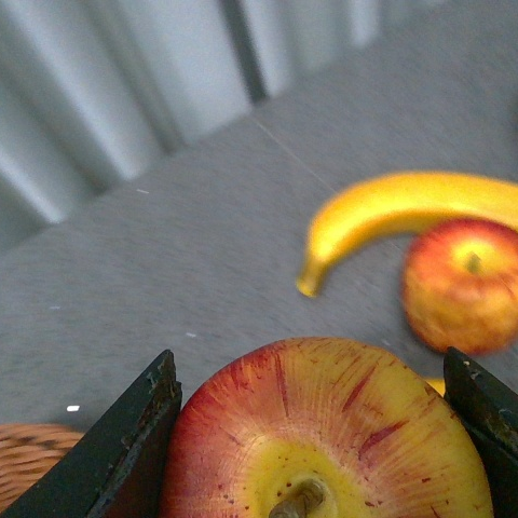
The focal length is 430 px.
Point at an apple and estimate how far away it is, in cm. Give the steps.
Position in the image: (315, 426)
Edge pixels: (174, 427), (463, 427)
Size in the image = 463 - 174 = 289 px
True size ~ 5.5 cm
Distance from the camera = focal length * true size / size in the image = 430 * 5.5 / 289 = 8.2 cm
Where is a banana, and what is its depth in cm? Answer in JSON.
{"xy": [398, 202], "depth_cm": 28.9}
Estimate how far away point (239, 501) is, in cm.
7.4
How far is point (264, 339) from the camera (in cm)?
29.3
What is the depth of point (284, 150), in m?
0.403
